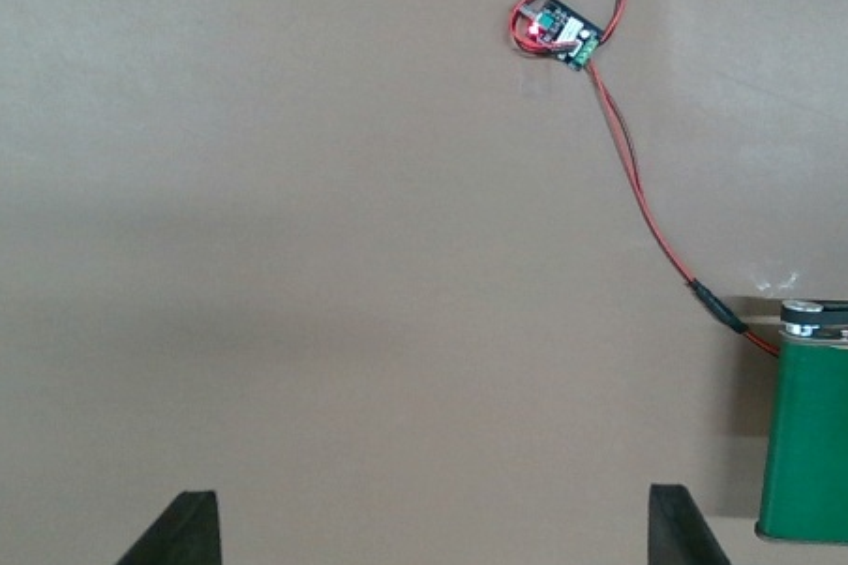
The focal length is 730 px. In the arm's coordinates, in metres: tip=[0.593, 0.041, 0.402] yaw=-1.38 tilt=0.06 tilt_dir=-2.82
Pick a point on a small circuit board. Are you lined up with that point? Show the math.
Small circuit board: at (556, 25)
Going straight down, the gripper lands at: (467, 231)
Error right in the image ≈ 0.070 m
Error up in the image ≈ 0.156 m
Image right, in the arm's axes = (cos(yaw), sin(yaw)) = (cos(-1.38), sin(-1.38)) = (0.190, -0.982)
Image up, in the arm's axes = (-sin(yaw), cos(yaw)) = (0.982, 0.190)
Move = error right × image right + error up × image up = 0.070 × (0.190, -0.982) + 0.156 × (0.982, 0.190) = (0.166, -0.039) m
New position = tip + move = (0.593, 0.041) + (0.166, -0.039) = (0.759, 0.002) m
Distance to move = √(0.166² + (-0.039)²) = 0.171 m
Lined up (within 0.02 m)? 0.171 ≥ 0.02, so no
